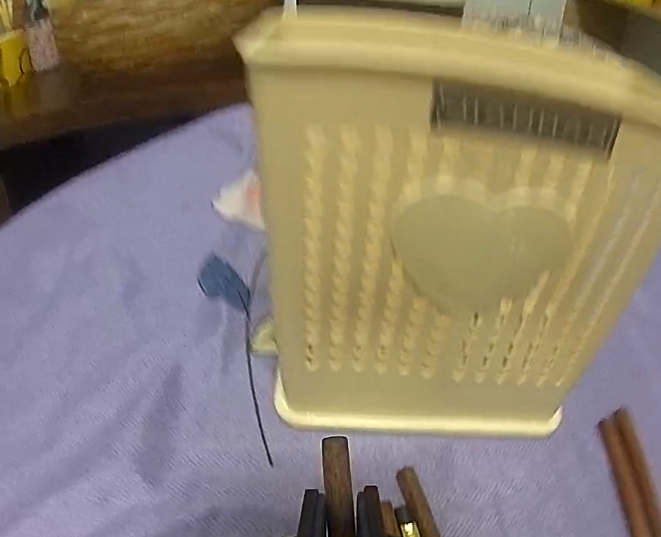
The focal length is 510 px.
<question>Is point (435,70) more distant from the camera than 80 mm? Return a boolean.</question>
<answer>true</answer>
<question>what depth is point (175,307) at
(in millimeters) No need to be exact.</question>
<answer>268 mm or so.</answer>
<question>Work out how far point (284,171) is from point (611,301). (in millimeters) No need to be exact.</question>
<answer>roughly 121 mm</answer>
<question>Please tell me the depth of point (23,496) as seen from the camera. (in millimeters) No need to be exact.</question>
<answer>The camera is 172 mm from point (23,496).</answer>
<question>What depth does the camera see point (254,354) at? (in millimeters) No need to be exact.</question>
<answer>It's about 242 mm away.</answer>
